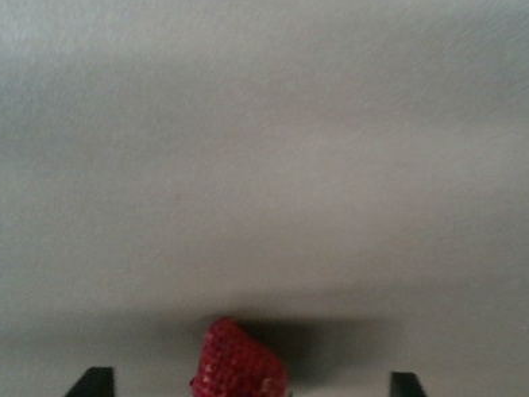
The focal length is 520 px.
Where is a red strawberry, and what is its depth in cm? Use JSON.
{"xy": [240, 381], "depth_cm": 16.1}
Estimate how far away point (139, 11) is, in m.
0.149
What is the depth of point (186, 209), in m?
0.167
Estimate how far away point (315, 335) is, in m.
0.180
